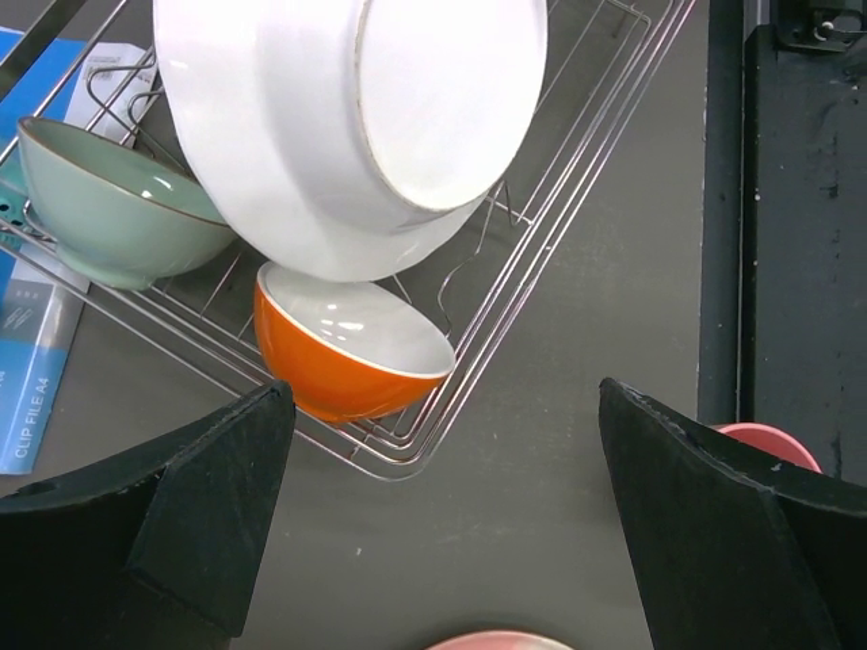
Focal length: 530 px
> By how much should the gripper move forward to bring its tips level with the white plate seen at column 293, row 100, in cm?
9.9
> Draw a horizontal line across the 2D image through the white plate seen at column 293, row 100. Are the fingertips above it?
no
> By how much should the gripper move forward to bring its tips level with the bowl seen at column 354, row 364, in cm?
5.9
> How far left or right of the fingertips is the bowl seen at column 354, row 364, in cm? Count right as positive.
-4.0
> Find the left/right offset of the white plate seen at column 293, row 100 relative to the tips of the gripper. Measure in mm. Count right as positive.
-54
